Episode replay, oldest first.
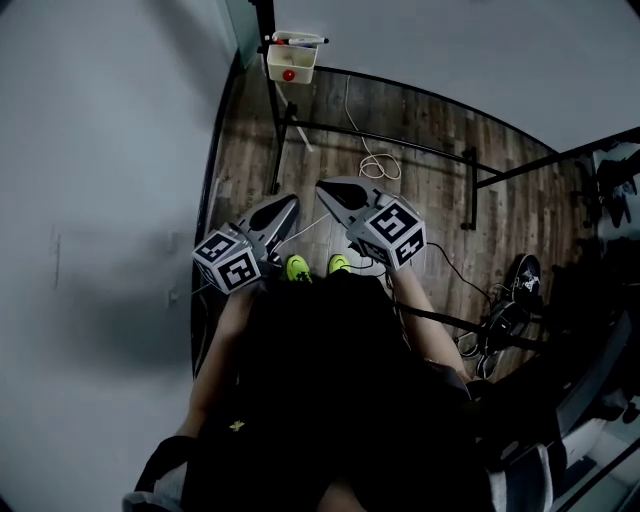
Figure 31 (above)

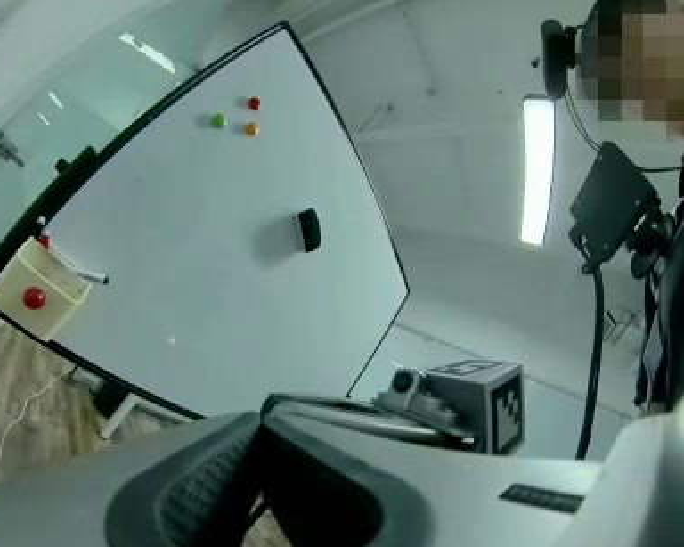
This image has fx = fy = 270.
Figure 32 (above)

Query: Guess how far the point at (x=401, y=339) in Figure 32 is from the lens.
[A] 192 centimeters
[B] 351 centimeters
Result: B
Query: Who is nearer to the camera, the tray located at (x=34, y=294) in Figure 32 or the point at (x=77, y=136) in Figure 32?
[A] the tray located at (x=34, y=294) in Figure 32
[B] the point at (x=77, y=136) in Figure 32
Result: A
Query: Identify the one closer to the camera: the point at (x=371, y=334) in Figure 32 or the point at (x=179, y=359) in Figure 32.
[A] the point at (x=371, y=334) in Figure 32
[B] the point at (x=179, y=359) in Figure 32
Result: B
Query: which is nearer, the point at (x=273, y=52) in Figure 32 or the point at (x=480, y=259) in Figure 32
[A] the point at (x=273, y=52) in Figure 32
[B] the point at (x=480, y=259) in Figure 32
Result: A
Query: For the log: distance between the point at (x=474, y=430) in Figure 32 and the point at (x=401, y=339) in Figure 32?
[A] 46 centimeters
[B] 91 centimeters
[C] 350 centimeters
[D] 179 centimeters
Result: C
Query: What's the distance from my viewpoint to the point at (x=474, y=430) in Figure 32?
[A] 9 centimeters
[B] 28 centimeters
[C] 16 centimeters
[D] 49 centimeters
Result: C
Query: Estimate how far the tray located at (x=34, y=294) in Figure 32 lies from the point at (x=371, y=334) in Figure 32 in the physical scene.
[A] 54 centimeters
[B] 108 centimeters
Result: B
